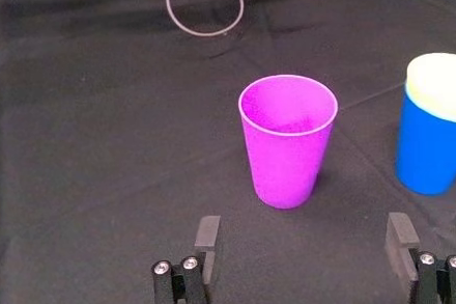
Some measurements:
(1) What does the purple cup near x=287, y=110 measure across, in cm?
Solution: 5.5 cm.
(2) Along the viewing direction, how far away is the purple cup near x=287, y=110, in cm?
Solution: 30.4 cm.
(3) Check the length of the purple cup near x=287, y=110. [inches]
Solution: 3.6 in.
